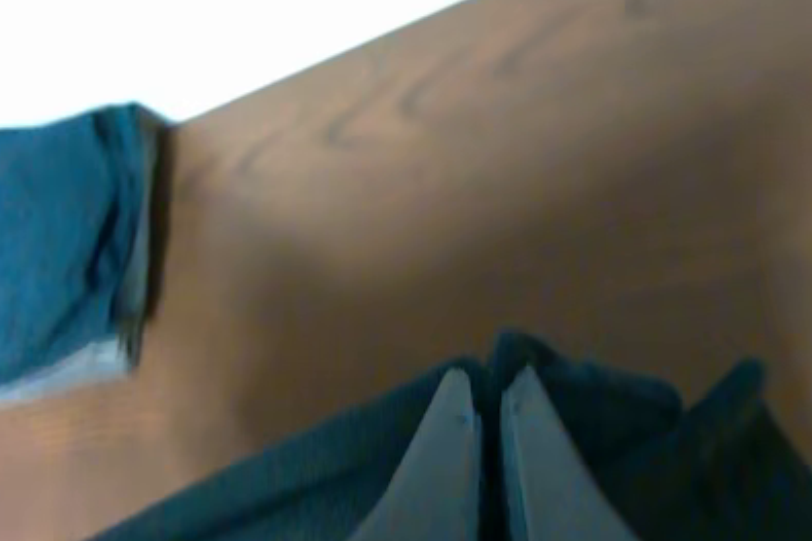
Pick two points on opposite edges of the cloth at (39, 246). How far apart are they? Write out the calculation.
Real span ≈ 29.4 cm
Edge pixels: (39, 128), (39, 395)
Span in the image = 395 - 128 = 267 px
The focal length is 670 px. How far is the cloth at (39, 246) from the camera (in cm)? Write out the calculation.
Depth = focal length · real span / span in the image = 670 · 29.4 / 267 = 73.8 cm
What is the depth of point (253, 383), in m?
0.631
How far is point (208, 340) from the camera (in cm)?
67.0
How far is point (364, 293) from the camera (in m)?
0.619
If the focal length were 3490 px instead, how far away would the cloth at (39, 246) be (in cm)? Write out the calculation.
Depth = focal length · real span / span in the image = 3490 · 29.4 / 267 = 384.3 cm
